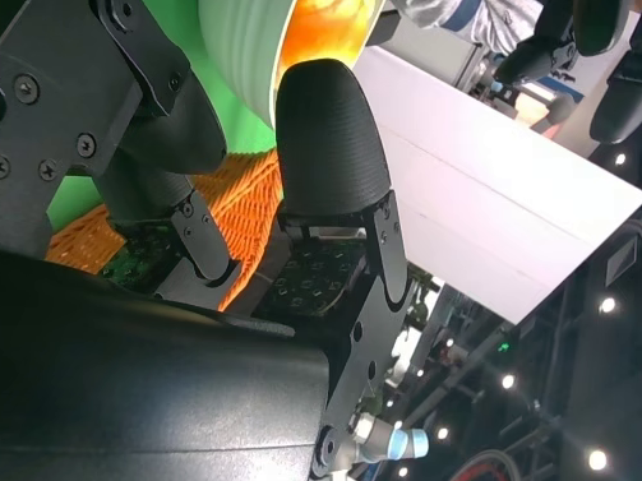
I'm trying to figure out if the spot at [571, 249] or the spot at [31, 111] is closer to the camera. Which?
It's the spot at [31, 111].

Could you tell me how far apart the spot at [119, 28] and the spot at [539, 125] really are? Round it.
Best guess: 275 cm.

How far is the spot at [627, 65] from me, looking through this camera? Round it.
32 cm or so.

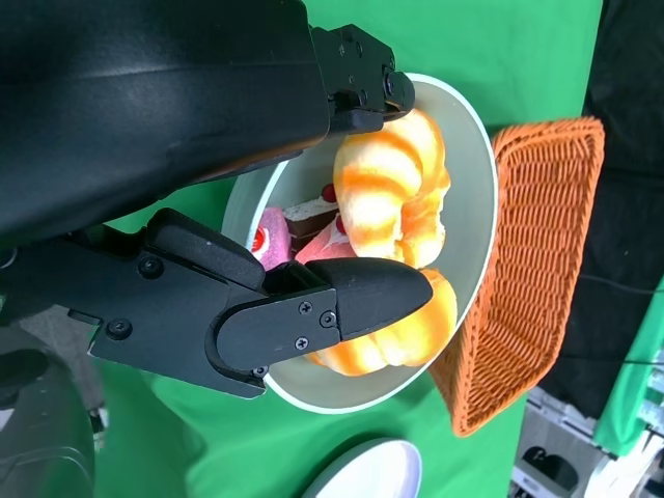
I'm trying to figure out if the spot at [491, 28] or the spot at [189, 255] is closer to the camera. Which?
It's the spot at [189, 255].

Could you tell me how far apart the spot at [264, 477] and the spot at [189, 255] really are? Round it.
Best guess: 35 cm.

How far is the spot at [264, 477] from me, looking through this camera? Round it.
37 cm or so.

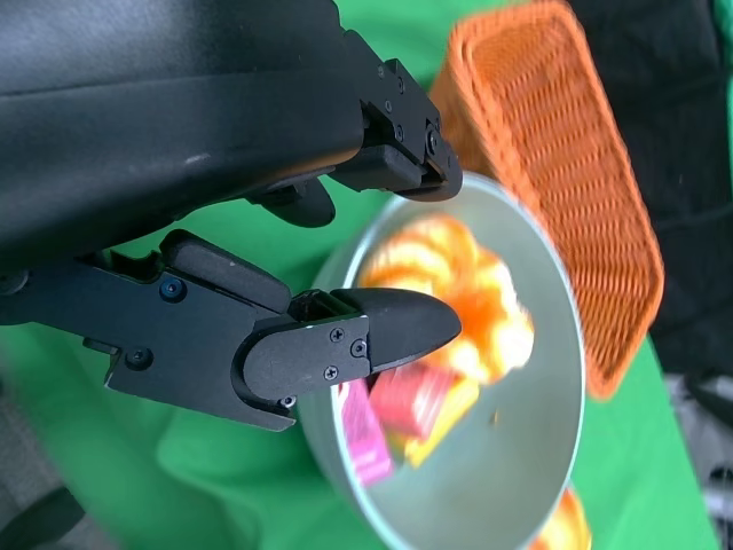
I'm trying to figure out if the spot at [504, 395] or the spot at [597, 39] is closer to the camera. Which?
It's the spot at [504, 395].

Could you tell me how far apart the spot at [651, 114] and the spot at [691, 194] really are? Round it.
Best guess: 17 cm.

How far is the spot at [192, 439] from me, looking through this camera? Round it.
24 cm or so.

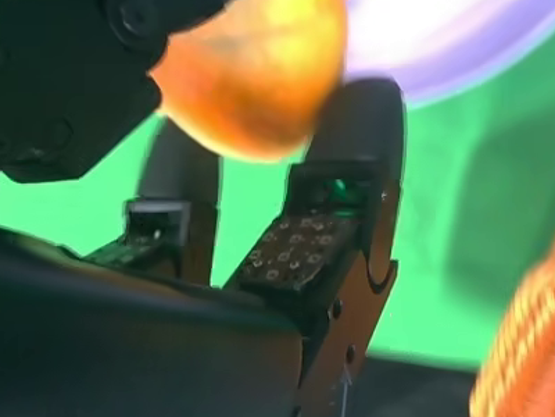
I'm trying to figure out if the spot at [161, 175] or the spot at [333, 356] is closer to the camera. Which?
It's the spot at [333, 356].

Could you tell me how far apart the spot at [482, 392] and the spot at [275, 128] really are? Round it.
Best guess: 23 cm.

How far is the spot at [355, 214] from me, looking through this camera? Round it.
11 cm or so.

